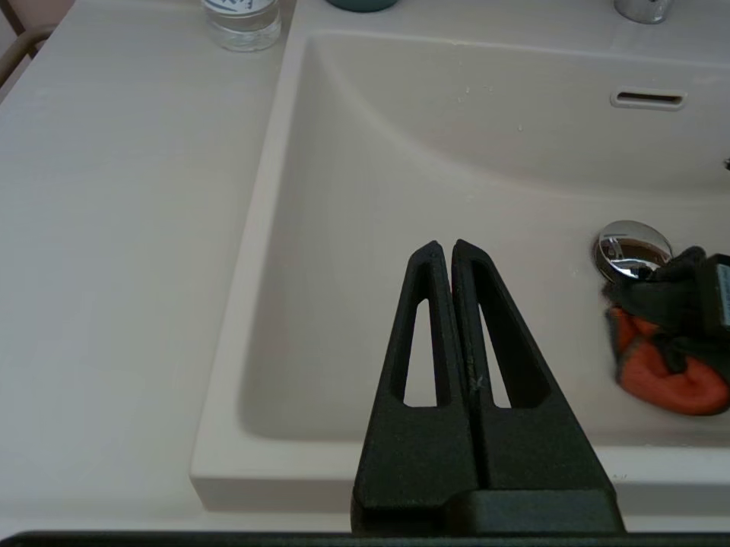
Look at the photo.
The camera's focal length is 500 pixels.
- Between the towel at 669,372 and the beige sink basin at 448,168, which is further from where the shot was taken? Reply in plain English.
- Of the beige sink basin at 448,168 and the towel at 669,372, the one farther from the camera is the beige sink basin.
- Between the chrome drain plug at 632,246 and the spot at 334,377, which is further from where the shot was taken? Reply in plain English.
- Of the spot at 334,377 and the chrome drain plug at 632,246, the one farther from the camera is the chrome drain plug at 632,246.
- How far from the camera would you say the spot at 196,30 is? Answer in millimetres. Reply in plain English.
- The spot at 196,30 appears at a camera distance of 499 millimetres.
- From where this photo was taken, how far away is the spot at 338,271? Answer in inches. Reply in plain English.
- In this image, the depth of the spot at 338,271 is roughly 14.1 inches.
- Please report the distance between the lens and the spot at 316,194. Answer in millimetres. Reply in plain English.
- The camera is separated from the spot at 316,194 by 352 millimetres.
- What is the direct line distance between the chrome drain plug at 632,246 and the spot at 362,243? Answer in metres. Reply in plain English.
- As the crow flies, the chrome drain plug at 632,246 to the spot at 362,243 is 0.242 metres.
